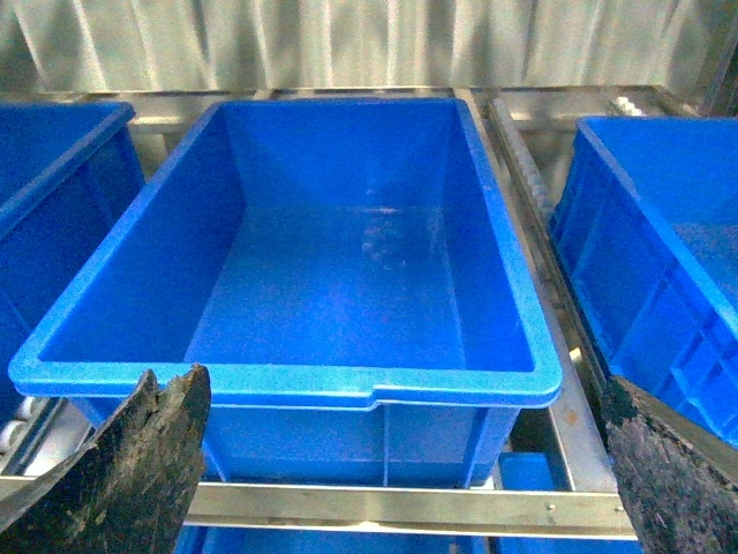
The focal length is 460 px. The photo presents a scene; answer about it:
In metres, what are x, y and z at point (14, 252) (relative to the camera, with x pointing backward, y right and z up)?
(-0.464, -0.362, 0.031)

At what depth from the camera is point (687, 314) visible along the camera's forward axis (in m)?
0.367

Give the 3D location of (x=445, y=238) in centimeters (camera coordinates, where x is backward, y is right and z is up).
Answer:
(-67.2, 11.1, 6.5)

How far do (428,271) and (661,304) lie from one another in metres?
0.288

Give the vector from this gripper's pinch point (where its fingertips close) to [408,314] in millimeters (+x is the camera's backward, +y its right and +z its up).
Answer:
(-463, 40, -16)

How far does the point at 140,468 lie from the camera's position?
0.077m

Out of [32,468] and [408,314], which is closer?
[32,468]

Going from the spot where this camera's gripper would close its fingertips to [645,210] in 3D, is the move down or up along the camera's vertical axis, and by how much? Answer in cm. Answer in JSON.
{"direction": "up", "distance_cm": 9.1}

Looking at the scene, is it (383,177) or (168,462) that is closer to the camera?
(168,462)

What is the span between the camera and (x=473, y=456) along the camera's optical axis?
343 millimetres

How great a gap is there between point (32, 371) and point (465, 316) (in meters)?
0.396

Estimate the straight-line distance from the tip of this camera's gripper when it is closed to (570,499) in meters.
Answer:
0.321

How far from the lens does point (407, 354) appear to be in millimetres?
514

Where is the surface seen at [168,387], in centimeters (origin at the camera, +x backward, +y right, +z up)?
(-9.3, -4.1, -2.1)

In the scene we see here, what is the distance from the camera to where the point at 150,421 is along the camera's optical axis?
0.084m

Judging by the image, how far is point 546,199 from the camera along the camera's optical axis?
2.286ft

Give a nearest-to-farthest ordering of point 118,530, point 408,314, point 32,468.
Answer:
point 118,530 → point 32,468 → point 408,314

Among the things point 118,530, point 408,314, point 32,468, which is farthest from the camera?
point 408,314

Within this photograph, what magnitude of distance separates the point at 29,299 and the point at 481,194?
49.1cm

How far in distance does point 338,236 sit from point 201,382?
1.986ft

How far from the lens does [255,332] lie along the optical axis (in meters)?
0.540

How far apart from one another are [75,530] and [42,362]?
0.284m

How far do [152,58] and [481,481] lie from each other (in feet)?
3.514

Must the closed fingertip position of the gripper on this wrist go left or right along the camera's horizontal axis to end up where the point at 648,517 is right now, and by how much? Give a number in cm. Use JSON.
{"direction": "right", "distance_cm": 4.4}

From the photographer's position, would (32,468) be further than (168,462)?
Yes

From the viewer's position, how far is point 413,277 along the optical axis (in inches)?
24.26

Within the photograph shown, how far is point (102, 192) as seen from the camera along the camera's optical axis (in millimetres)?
620
